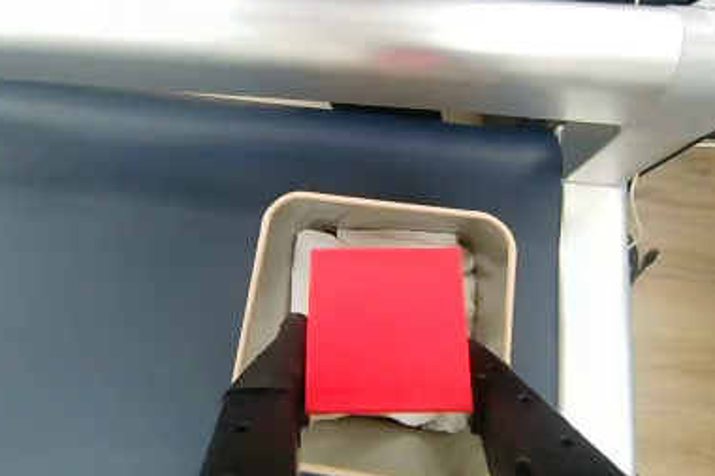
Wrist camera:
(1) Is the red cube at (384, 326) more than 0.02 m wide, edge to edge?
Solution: yes
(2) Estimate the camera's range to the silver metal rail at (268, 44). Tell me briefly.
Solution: 0.139 m or so.
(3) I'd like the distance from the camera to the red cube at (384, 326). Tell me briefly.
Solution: Maybe 0.112 m.
